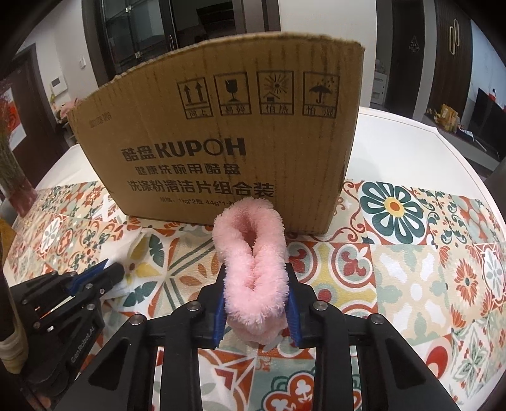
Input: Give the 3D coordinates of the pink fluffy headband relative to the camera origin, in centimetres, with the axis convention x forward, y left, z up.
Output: [9.9, 0.3, -2.5]
